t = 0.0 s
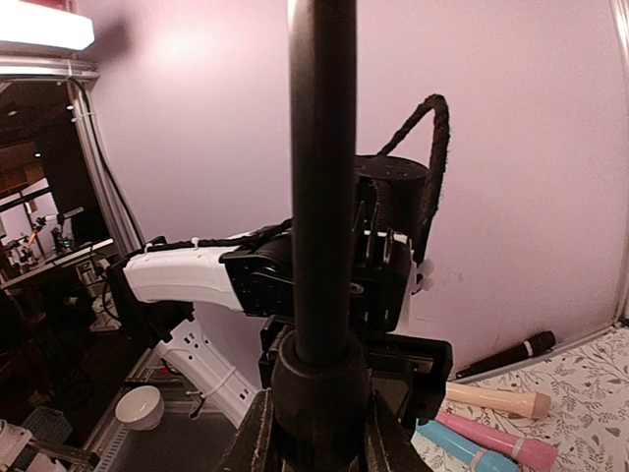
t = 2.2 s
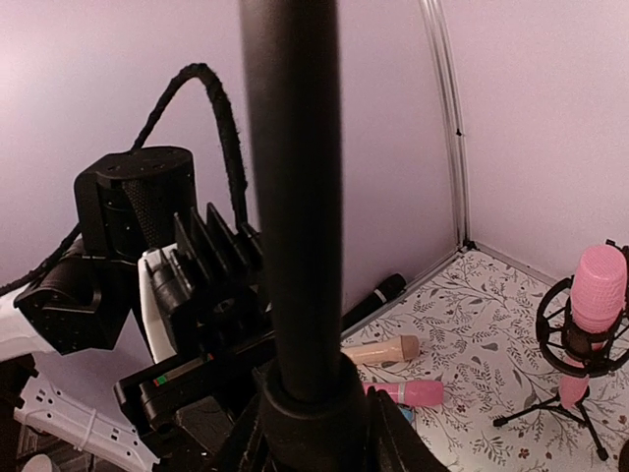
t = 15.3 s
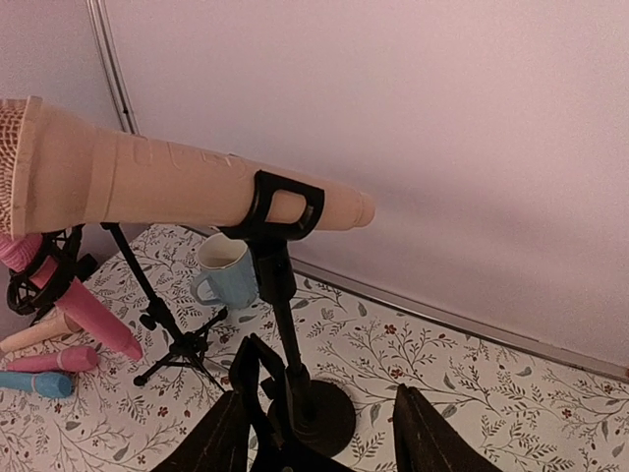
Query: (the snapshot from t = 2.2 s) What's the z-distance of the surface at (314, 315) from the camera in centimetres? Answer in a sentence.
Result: The depth is 4.9 centimeters.
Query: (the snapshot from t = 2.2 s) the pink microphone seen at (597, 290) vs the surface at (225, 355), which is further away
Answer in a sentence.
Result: It's the pink microphone seen at (597, 290).
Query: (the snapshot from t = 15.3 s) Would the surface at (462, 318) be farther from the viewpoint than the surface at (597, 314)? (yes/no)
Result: yes
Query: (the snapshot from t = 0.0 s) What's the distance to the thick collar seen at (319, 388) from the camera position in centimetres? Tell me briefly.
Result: 6.4 centimeters.
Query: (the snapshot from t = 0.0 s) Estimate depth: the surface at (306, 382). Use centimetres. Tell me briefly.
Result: Estimated at 6.4 centimeters.
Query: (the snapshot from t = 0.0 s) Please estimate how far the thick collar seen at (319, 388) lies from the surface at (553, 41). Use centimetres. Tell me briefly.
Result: Around 64.0 centimeters, point to point.
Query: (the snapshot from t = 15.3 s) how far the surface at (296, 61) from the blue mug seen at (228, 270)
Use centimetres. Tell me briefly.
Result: Straight line: 29.9 centimeters.
